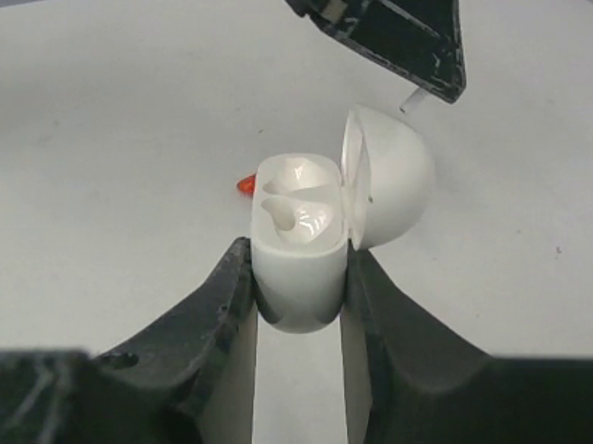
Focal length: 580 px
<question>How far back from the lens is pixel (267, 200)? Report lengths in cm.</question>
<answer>13.0 centimeters</answer>
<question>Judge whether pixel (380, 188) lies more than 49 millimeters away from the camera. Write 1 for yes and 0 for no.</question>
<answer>1</answer>
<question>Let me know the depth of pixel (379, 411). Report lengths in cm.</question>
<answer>7.9 centimeters</answer>
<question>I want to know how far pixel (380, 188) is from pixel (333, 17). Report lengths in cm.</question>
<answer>13.2 centimeters</answer>
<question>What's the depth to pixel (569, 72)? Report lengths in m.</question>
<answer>0.528 meters</answer>
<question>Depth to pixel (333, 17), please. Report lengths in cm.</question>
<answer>22.7 centimeters</answer>
